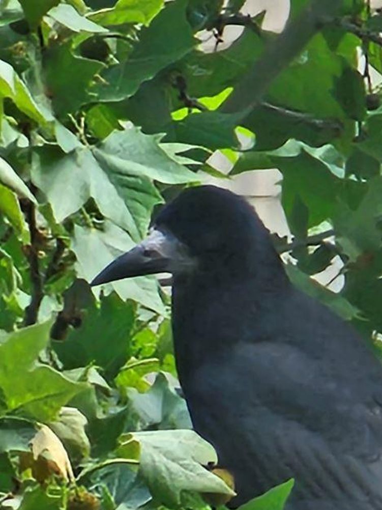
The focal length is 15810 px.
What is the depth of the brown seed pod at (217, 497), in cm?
997.8
